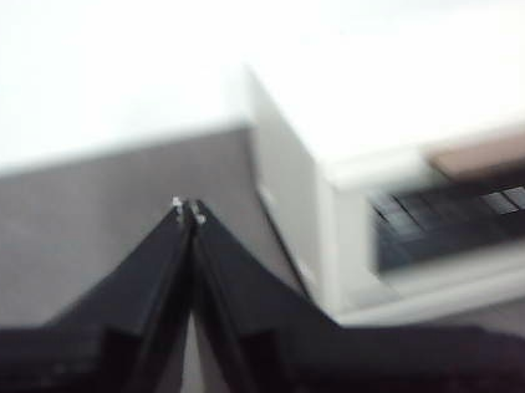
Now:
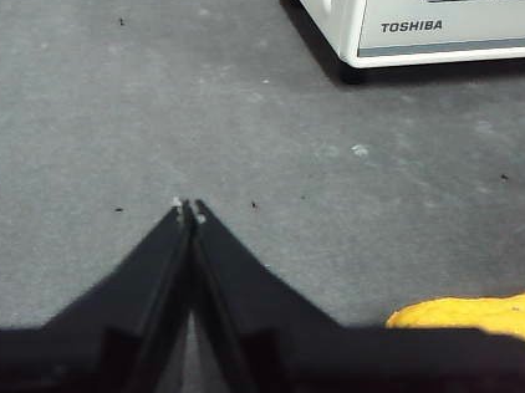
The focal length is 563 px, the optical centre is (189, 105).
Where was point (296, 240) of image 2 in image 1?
out of view
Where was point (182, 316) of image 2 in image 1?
on the gripper
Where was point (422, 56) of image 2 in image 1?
[385, 313]
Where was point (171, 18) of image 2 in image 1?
hidden
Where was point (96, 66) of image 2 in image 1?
hidden
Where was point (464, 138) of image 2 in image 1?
hidden
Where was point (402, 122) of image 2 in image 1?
hidden
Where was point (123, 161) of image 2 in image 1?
out of view
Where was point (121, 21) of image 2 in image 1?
hidden
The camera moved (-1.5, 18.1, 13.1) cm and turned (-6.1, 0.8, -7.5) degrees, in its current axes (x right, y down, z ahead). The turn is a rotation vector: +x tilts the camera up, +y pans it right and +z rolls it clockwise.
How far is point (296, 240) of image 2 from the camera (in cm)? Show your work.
In image 1: out of view, so can't triangulate
Estimated depth ≈ 28.6 cm
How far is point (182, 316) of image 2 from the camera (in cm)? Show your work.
In image 1: it moves with the camera, so can't triangulate
Estimated depth ≈ 10.7 cm
